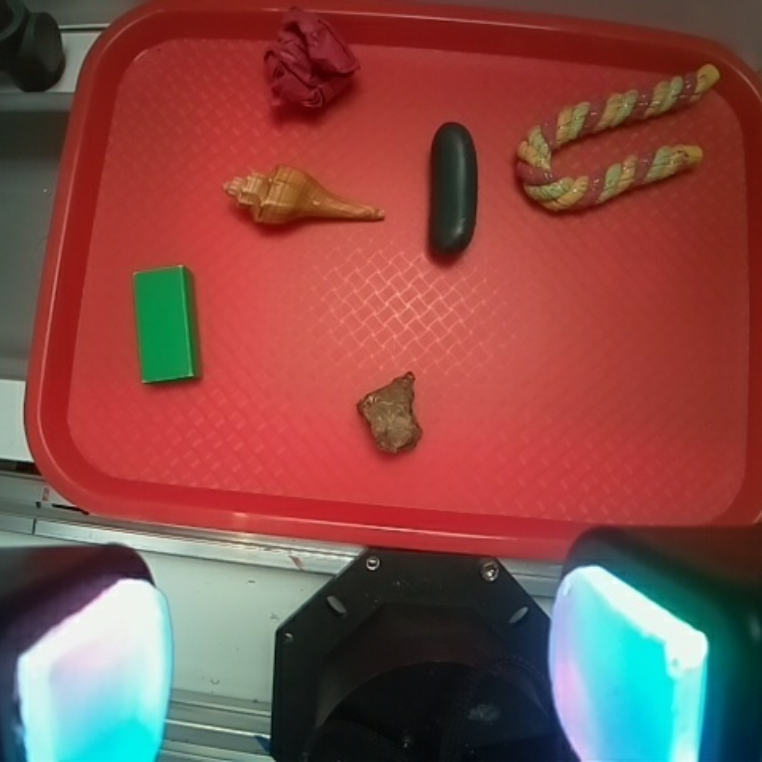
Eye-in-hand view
Check whether the width of the green block at (164, 324) is under 1.5 cm. Write 1 for yes and 0 for no.
Answer:
0
What's the overall length of the green block at (164, 324)? Answer in centimetres. No need to be exact. Tell me briefly.
Answer:
Probably 7 cm.
Report the depth value at the green block at (164, 324). Answer in centimetres. No need to be exact. Tell me briefly.
Answer:
Roughly 30 cm from the viewpoint.
